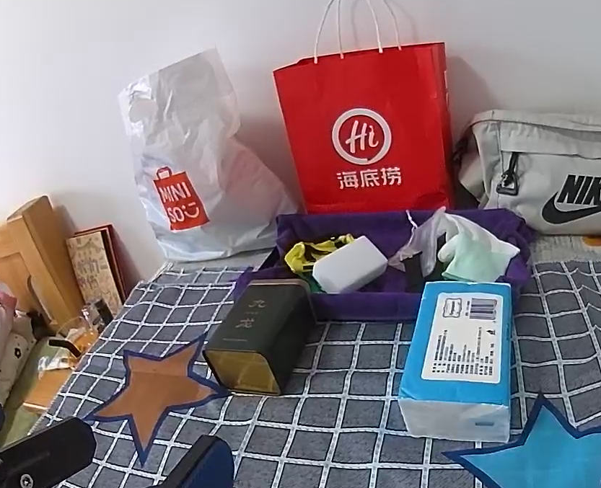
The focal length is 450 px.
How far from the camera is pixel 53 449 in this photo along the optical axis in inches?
4.86

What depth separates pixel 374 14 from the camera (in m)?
0.64

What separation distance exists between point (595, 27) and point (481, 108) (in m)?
0.24

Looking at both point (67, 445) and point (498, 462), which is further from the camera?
point (498, 462)

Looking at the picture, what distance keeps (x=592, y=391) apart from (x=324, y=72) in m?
0.52

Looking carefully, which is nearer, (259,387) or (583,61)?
(259,387)

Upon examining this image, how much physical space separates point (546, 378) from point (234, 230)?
49.0 centimetres

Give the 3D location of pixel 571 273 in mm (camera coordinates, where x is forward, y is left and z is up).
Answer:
(478, -333, -29)

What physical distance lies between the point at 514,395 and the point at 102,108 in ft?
3.05

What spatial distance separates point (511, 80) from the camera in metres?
0.62

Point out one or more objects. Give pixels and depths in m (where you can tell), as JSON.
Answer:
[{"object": "loose cloths", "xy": [473, 249], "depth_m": 0.486}, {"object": "blue tissue pack", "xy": [462, 360], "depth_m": 0.336}, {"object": "purple tray", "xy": [513, 274]}, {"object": "dark tin", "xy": [260, 339], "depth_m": 0.426}]

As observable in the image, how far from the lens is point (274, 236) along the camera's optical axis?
70.6 cm

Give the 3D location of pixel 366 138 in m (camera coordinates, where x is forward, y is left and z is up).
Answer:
(0.618, -0.087, 0.151)

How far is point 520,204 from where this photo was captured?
1.858ft

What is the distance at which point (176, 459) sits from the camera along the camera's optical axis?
0.39 m

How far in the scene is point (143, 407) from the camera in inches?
18.62

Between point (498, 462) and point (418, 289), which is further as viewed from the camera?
point (418, 289)

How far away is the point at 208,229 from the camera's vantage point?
2.246 ft
